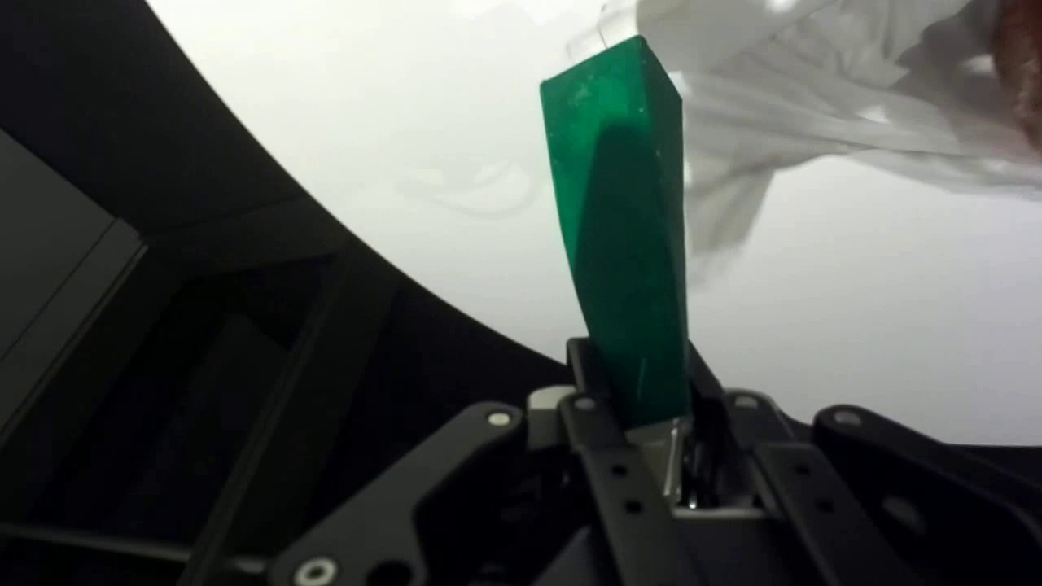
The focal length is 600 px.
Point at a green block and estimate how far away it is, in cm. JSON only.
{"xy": [613, 98], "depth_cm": 13.7}
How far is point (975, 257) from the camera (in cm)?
40.0
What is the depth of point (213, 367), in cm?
206.6
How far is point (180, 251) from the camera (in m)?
2.114
